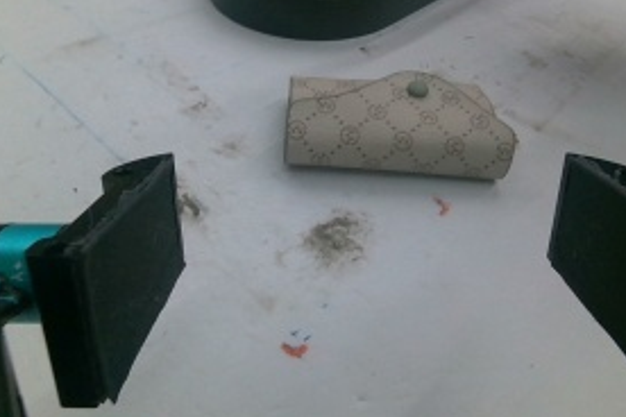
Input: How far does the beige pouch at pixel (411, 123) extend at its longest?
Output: 0.104 meters.
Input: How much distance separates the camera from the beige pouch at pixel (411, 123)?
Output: 0.229 meters.
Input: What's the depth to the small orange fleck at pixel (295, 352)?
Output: 0.172 meters.
